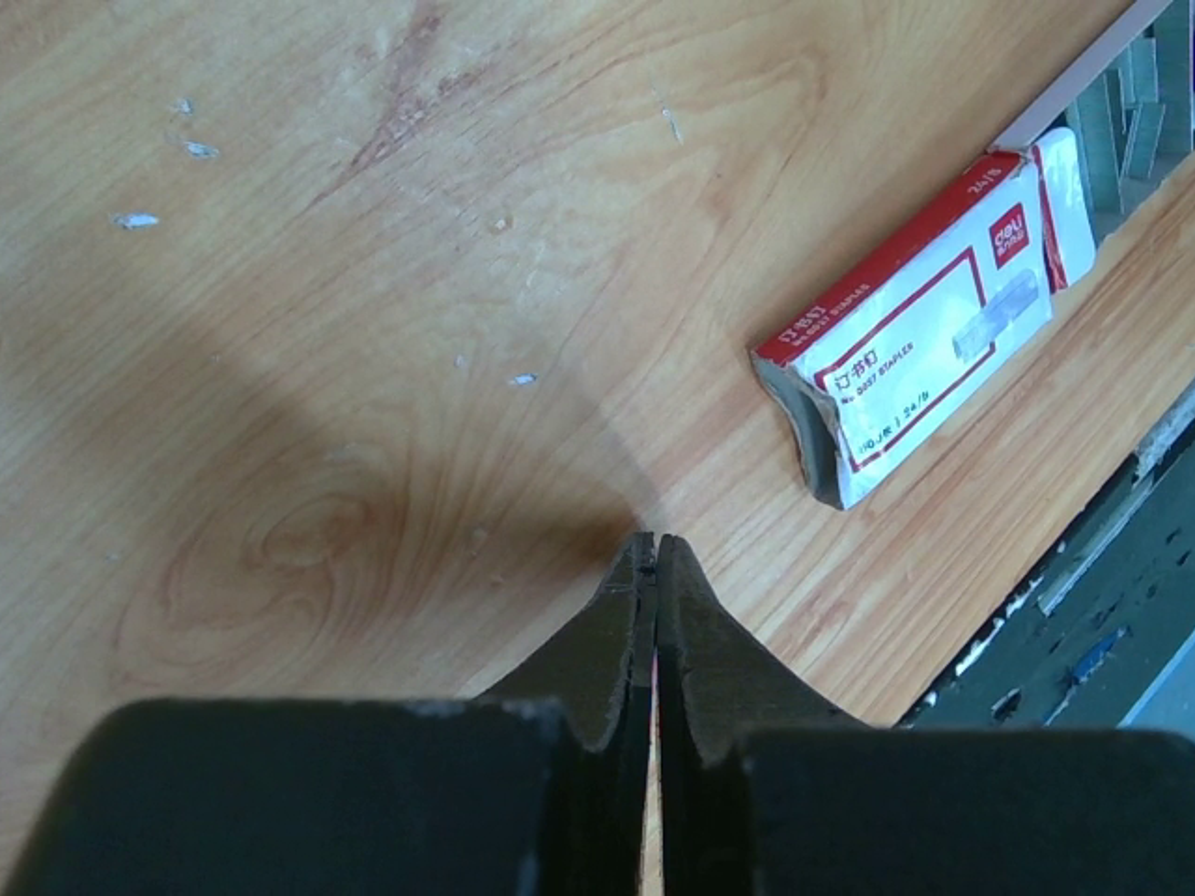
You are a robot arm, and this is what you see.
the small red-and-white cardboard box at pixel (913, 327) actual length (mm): 80
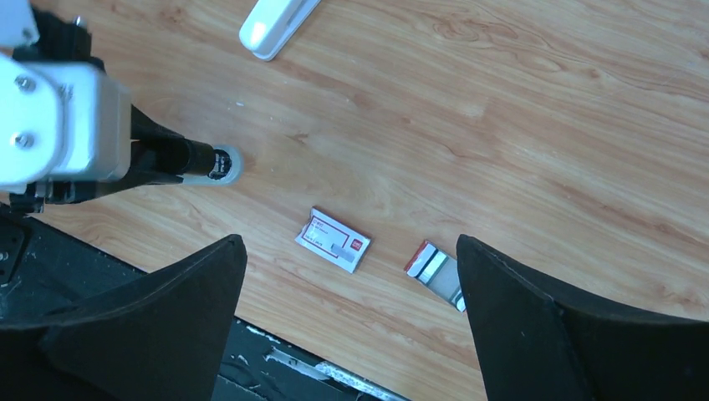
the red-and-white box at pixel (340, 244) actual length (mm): 64
